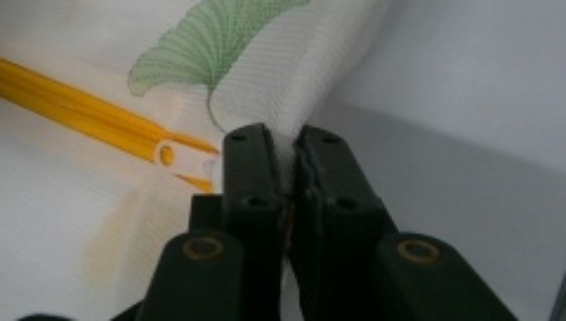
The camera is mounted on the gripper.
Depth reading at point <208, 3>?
about 0.137 m
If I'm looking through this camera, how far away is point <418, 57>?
about 0.125 m
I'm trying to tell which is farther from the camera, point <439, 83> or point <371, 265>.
point <439, 83>
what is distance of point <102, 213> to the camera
about 0.134 m
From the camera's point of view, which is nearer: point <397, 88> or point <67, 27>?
point <397, 88>
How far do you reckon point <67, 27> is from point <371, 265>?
about 0.121 m
